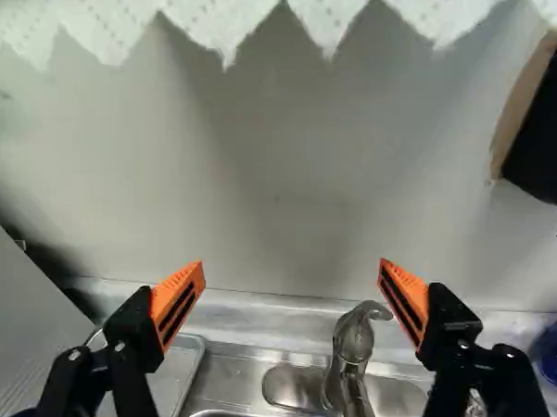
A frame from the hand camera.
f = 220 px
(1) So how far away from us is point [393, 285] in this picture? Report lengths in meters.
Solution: 0.149 meters
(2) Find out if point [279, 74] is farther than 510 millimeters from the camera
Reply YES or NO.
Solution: NO
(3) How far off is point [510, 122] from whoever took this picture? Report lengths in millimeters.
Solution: 200 millimeters
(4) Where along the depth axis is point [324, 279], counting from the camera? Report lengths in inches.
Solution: 14.3 inches
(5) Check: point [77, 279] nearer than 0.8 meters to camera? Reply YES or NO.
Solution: YES
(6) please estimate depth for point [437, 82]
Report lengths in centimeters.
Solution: 19.5 centimeters
